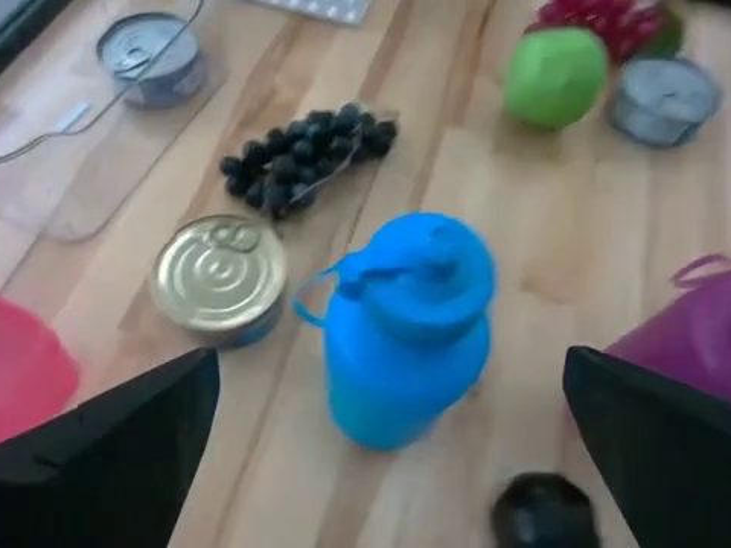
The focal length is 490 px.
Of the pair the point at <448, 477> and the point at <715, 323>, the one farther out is the point at <448, 477>.
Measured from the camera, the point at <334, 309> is 22.1 cm away.
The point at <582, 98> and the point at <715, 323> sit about 24.8 cm from each other.
